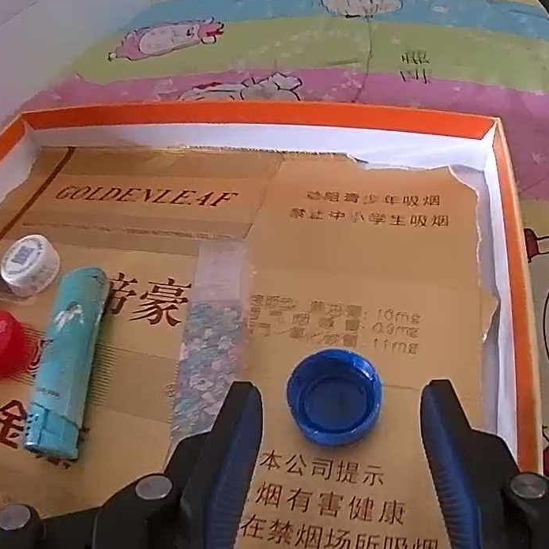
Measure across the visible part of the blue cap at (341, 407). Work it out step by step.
Real span ≈ 3.2 cm
Edge pixels: (314, 353), (358, 441)
Apparent span = √((358 - 314)² + (441 - 353)²) = 98 px
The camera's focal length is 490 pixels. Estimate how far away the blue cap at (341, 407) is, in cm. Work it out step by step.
Distance = focal length · real span / apparent span = 490 · 3.2 / 98 = 16.0 cm
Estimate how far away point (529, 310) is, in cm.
14.7
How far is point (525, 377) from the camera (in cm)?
13.7
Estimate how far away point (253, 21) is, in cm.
43.1
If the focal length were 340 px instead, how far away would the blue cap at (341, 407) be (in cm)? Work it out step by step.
Distance = focal length · real span / apparent span = 340 · 3.2 / 98 = 11.1 cm
